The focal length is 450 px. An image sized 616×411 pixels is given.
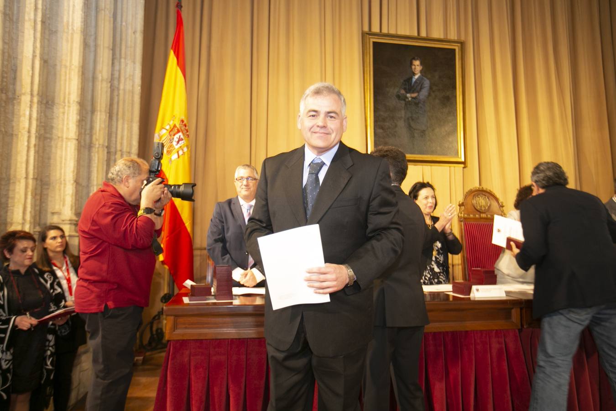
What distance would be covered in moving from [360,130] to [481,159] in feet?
5.91

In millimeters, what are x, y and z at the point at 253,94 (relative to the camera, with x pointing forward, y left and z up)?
(5484, 675, 1364)

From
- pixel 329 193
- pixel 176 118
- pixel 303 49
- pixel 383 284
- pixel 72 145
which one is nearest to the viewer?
pixel 329 193

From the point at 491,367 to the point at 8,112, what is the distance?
3446 mm

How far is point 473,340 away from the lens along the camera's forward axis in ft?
8.16

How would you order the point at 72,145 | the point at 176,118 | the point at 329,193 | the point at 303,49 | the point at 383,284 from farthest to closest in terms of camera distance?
the point at 303,49 > the point at 176,118 > the point at 72,145 > the point at 383,284 > the point at 329,193

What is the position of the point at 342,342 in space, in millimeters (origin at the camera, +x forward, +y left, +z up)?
(1363, -105, -418)

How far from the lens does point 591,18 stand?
6.62m

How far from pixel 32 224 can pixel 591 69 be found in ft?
23.9

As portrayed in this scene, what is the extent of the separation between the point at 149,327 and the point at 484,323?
12.0ft

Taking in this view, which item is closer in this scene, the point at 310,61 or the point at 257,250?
the point at 257,250

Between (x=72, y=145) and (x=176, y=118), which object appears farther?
(x=176, y=118)

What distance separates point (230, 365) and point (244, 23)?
4.52 meters

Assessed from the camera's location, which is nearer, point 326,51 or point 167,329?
point 167,329

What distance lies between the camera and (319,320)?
136cm

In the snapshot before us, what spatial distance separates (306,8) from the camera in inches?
226

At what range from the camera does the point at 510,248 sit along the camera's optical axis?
266 centimetres

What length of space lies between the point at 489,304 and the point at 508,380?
0.44 metres

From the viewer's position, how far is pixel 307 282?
4.34ft

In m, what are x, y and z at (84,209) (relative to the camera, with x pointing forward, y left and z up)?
(2.34, 1.17, -0.02)

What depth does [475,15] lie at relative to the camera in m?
6.27

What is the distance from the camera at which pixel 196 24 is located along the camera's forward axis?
5352mm

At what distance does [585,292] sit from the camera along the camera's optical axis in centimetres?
219
